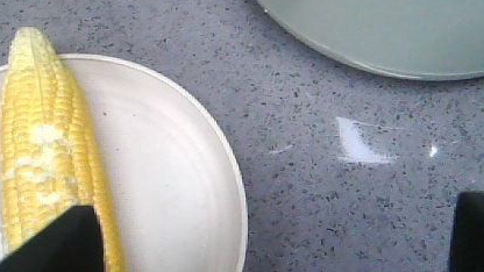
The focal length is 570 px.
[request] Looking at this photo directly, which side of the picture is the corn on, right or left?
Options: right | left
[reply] left
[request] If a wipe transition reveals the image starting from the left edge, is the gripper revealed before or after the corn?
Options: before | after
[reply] after
